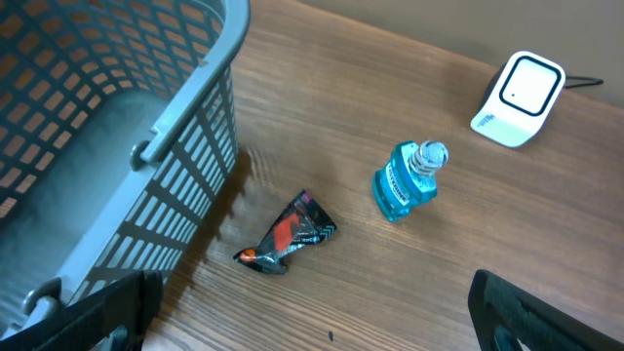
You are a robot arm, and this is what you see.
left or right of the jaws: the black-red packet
Left.
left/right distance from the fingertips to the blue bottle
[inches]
Right: 4 in.
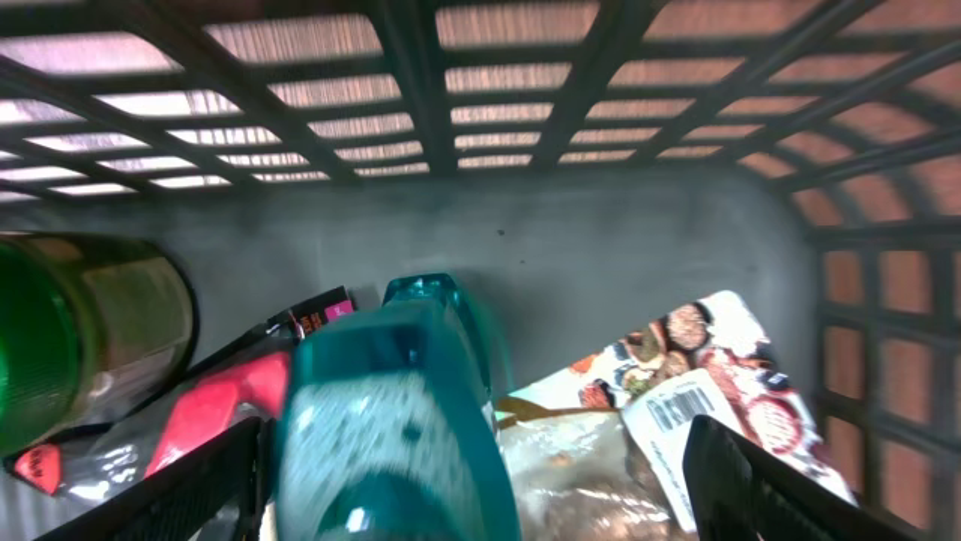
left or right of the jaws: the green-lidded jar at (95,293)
Left.
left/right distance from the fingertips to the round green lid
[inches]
Left: 5 in.
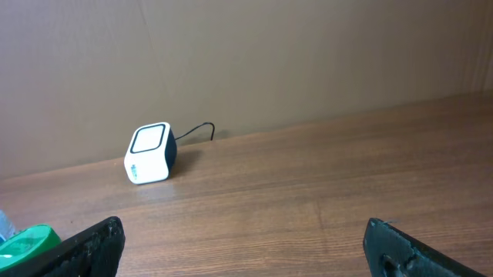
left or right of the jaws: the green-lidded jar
Left.
